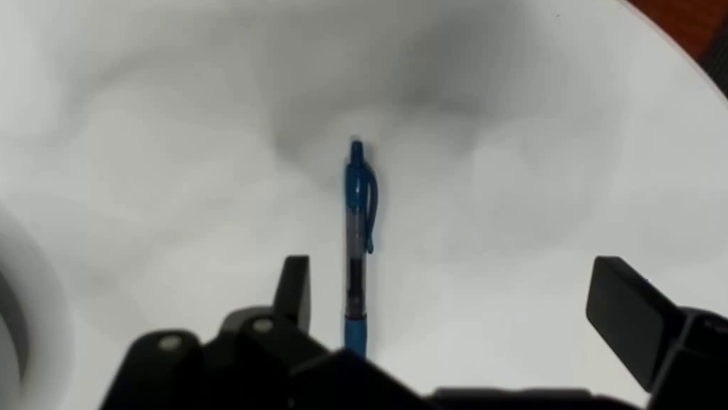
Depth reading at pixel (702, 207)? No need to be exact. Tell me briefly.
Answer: Maybe 26 cm.
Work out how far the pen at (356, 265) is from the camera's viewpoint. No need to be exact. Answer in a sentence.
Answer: That's 25 cm.
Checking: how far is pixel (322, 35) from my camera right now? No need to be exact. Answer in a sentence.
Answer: I'd say 22 cm.
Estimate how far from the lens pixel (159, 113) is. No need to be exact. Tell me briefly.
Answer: Around 23 cm.
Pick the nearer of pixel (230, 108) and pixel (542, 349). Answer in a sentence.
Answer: Pretty sure it's pixel (230, 108).
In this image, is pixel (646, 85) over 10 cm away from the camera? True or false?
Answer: True.
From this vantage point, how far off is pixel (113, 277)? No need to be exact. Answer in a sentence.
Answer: It's 26 cm away.
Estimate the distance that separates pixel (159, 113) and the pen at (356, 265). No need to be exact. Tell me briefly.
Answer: About 11 cm, straight-line.
